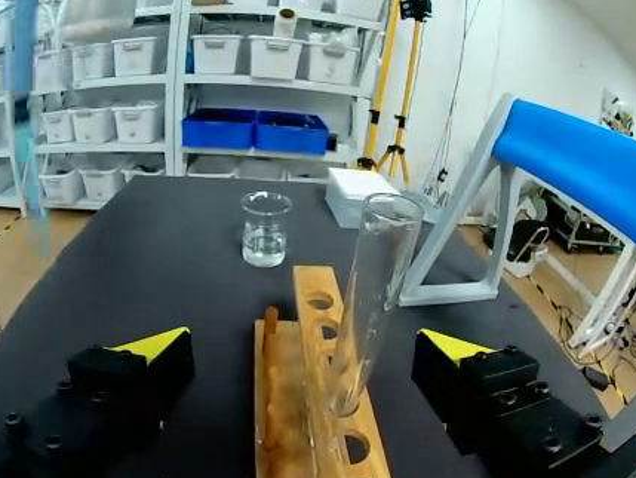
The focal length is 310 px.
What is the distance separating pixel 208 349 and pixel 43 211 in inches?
95.47

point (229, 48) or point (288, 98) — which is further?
point (288, 98)

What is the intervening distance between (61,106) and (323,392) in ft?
9.278

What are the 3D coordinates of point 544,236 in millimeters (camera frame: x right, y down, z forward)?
(1165, 4, 1299)

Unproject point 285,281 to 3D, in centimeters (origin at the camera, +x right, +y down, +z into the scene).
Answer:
(-4.1, 5.3, 39.0)

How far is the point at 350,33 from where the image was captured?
1352mm

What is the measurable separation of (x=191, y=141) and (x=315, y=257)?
1.465 meters

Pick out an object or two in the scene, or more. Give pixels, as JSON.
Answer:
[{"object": "clear test tube", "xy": [366, 294]}, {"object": "white box", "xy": [362, 195]}]

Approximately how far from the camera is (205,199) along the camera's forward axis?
1.847ft

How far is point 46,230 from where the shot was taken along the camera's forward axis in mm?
1549

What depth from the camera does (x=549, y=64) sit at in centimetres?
212.3

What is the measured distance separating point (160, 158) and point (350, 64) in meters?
1.423

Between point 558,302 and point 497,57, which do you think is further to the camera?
point 497,57

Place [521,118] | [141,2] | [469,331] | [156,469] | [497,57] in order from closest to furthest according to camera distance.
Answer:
[156,469] → [521,118] → [469,331] → [141,2] → [497,57]

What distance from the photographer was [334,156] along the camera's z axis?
1846mm

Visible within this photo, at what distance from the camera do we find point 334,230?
521mm

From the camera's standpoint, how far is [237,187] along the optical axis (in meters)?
0.632

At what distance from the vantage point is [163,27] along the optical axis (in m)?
1.617
